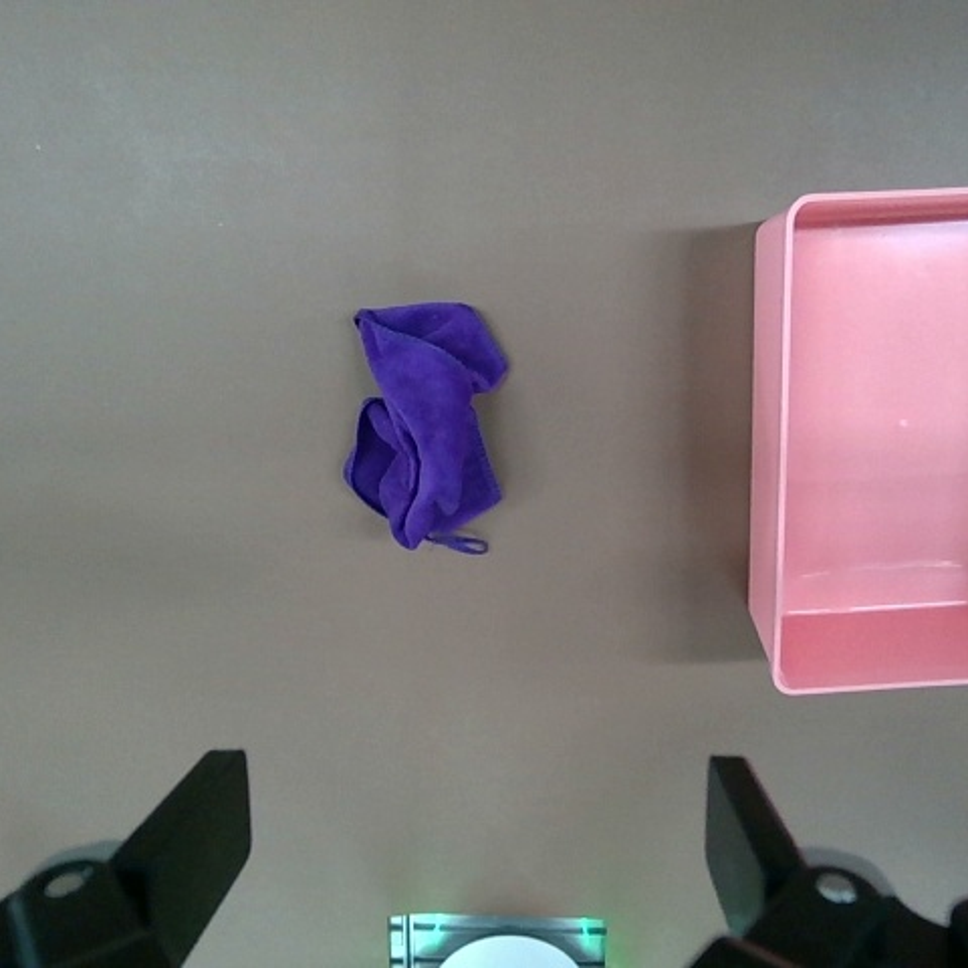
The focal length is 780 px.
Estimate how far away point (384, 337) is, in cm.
53.1
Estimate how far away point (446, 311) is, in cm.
54.4
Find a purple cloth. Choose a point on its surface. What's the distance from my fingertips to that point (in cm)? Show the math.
Where the fingertips would meet: pixel (486, 771), depth ~ 16.4 cm
Purple cloth: pixel (418, 464), depth ~ 52.2 cm
Ahead = object depth - fingertip depth = 52.2 - 16.4 = 35.8 cm
Right of the fingertips ~ -6.9 cm
Down from the fingertips ~ -7.5 cm
Distance = sqrt(ahead**2 + right**2 + down**2) = sqrt(35.8**2 + (-6.9)**2 + (-7.5)**2) = 37.2 cm
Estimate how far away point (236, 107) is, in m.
0.517
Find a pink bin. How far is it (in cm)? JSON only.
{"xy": [964, 364], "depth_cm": 56.7}
